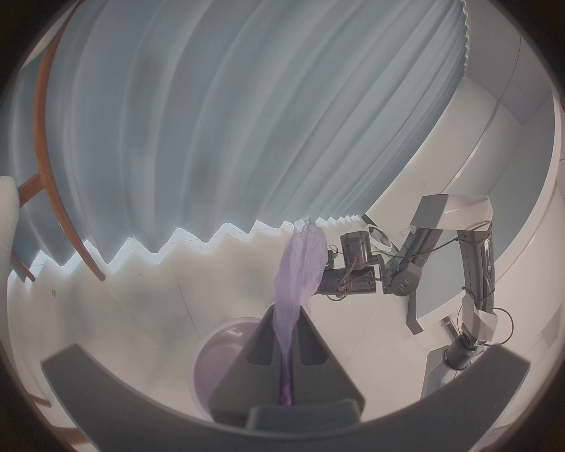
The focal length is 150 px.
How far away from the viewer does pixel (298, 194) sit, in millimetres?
788 millimetres
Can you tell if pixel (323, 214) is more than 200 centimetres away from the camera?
No
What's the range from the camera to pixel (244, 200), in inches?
25.3 inches
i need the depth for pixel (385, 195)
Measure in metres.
1.725 metres
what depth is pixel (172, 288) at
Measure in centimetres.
42.9 centimetres
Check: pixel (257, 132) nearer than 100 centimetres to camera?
Yes
